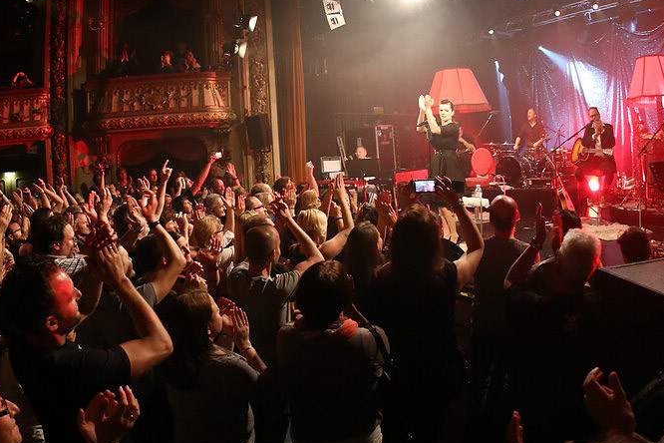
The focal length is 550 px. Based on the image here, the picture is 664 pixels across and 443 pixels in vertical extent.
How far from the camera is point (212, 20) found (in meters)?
12.5

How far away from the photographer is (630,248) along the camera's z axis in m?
3.40

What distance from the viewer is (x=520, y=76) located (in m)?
14.6

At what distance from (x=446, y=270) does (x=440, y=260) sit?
0.17 ft

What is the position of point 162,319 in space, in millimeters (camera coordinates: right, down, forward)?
(-788, 452, 2495)

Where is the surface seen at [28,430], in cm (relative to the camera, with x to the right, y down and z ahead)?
(-127, 87, 222)

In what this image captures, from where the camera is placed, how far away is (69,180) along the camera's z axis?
12.2 meters

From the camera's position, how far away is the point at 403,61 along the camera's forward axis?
47.0ft

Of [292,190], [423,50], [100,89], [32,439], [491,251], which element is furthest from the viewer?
[423,50]

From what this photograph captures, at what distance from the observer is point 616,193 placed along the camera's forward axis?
11352 mm

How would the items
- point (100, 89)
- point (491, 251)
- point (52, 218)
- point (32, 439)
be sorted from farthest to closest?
1. point (100, 89)
2. point (491, 251)
3. point (52, 218)
4. point (32, 439)

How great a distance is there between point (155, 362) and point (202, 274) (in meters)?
1.26

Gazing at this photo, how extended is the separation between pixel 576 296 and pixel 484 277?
746mm

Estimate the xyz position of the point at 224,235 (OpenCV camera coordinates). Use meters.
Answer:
(-0.85, 0.11, 4.28)

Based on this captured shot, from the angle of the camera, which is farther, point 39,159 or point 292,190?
point 39,159

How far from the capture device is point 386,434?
8.54 ft

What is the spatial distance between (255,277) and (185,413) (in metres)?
0.81

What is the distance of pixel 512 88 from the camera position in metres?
14.8

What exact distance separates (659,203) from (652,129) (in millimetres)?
4385

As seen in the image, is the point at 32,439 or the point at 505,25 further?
the point at 505,25

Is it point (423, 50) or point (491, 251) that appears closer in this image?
point (491, 251)

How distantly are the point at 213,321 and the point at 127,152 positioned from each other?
39.9 feet

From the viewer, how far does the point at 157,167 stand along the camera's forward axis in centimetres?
1406
